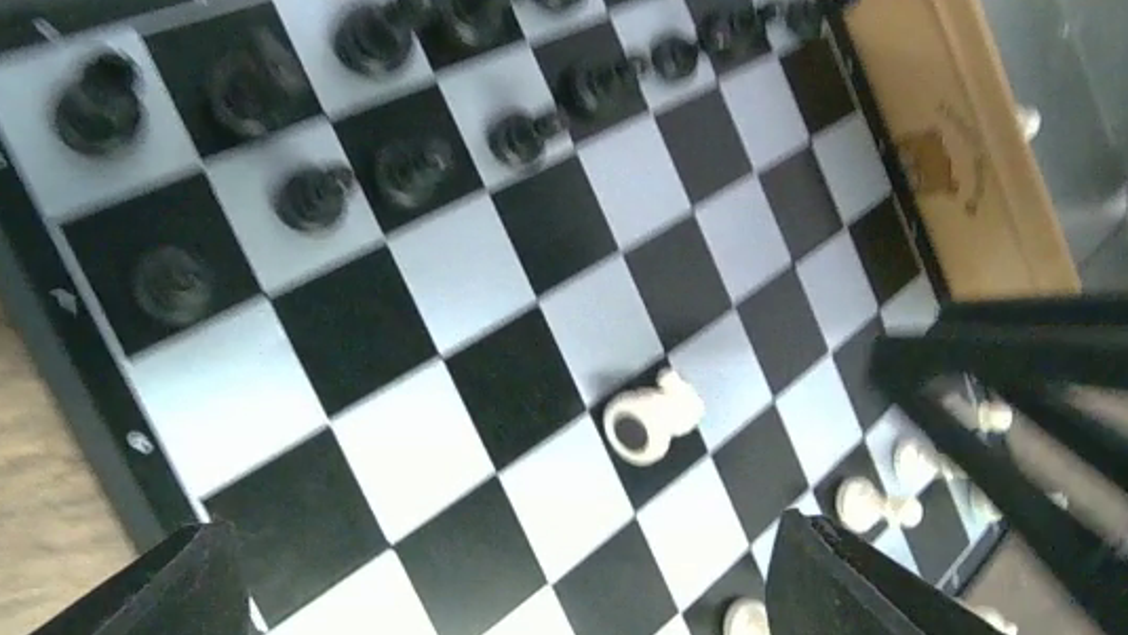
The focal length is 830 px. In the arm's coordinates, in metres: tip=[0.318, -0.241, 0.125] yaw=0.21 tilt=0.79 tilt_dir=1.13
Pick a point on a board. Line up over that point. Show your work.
Board: at (479, 587)
Where the gripper would land: (275, 494)
Error right in the image ≈ 0.050 m
Error up in the image ≈ -0.025 m
Image right, in the arm's axes = (cos(yaw), sin(yaw)) = (cos(0.21), sin(0.21)) = (0.978, 0.208)
Image up, in the arm's axes = (-sin(yaw), cos(yaw)) = (-0.208, 0.978)
Move = error right × image right + error up × image up = 0.050 × (0.978, 0.208) + (-0.025) × (-0.208, 0.978) = (0.054, -0.014) m
Target = tip + move = (0.318, -0.241) + (0.054, -0.014) = (0.372, -0.255) m
Length of the move = √(0.054² + (-0.014)²) = 0.056 m
Lined up before moving (within 0.02 m)? 0.056 ≥ 0.02, so no
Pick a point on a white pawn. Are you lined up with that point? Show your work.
White pawn: at (863, 503)
Where the gripper would land: (275, 494)
Error right in the image ≈ 0.183 m
Error up in the image ≈ -0.013 m
Image right, in the arm's axes = (cos(yaw), sin(yaw)) = (cos(0.21), sin(0.21)) = (0.978, 0.208)
Image up, in the arm's axes = (-sin(yaw), cos(yaw)) = (-0.208, 0.978)
Move = error right × image right + error up × image up = 0.183 × (0.978, 0.208) + (-0.013) × (-0.208, 0.978) = (0.182, 0.025) m
Target = tip + move = (0.318, -0.241) + (0.182, 0.025) = (0.500, -0.216) m
Length of the move = √(0.182² + 0.025²) = 0.184 m
Lined up (within 0.02 m)? 0.184 ≥ 0.02, so no
